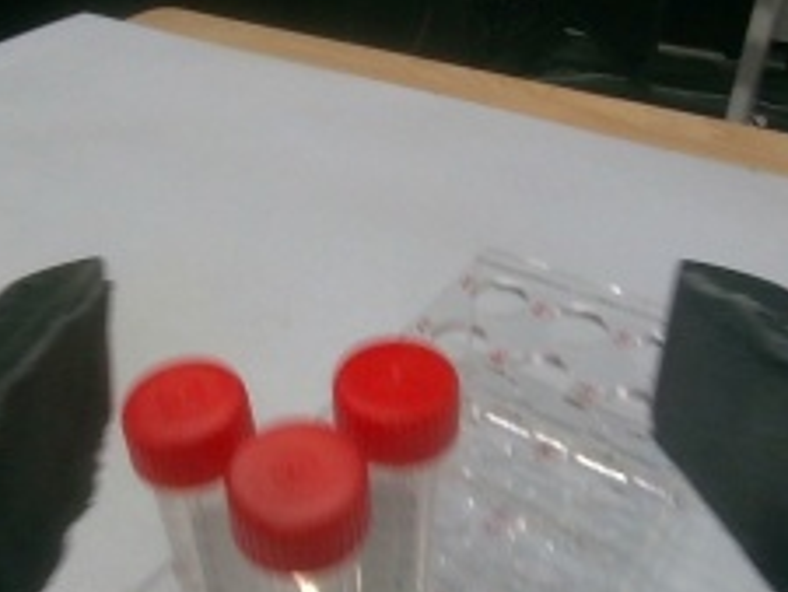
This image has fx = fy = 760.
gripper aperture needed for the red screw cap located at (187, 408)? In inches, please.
I'd estimate 0.8 in.
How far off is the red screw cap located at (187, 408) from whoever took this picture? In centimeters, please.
Estimated at 12.2 cm.
